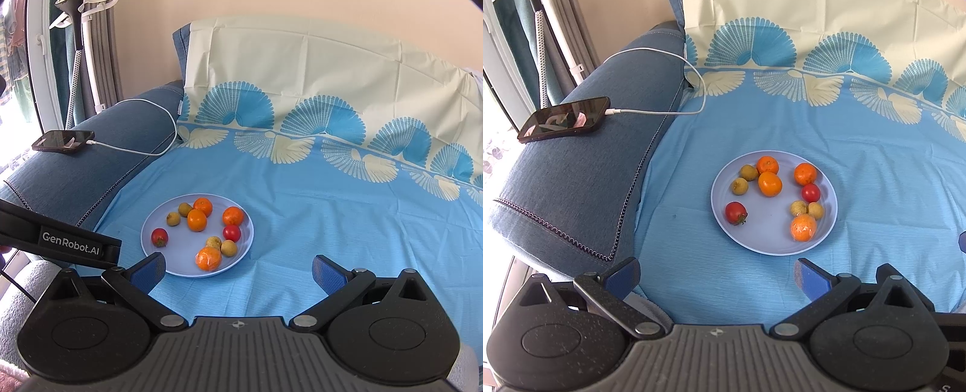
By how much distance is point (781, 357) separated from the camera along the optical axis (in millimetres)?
48

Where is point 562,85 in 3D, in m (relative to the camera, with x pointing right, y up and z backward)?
(-0.591, 0.413, -0.649)

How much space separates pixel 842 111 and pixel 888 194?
0.252 metres

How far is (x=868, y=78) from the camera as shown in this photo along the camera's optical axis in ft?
1.687

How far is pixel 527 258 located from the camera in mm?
207

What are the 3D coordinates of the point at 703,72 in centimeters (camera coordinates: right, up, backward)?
(-5.8, 35.4, -60.9)

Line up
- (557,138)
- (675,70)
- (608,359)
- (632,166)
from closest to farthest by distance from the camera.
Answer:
(608,359) → (557,138) → (632,166) → (675,70)

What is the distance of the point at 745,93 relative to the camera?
1.864 ft

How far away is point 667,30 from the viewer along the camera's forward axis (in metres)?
0.564

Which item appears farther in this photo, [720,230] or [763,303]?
[720,230]

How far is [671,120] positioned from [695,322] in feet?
1.339

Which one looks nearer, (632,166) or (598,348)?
(598,348)

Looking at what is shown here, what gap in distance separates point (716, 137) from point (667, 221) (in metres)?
0.206

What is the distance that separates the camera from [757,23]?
1.683 ft

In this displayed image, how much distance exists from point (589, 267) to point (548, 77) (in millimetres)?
718

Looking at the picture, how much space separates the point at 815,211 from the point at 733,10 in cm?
55.7

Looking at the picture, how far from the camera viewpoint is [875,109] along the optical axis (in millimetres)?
510

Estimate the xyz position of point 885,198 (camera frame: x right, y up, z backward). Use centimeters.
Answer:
(29.0, -0.3, -35.5)

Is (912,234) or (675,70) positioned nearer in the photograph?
(912,234)

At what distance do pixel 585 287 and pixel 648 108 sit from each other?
1.260 ft

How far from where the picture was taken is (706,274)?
1.005 feet

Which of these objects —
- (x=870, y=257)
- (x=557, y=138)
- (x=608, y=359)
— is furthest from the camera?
(x=870, y=257)

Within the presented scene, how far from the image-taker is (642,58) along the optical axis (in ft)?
1.425
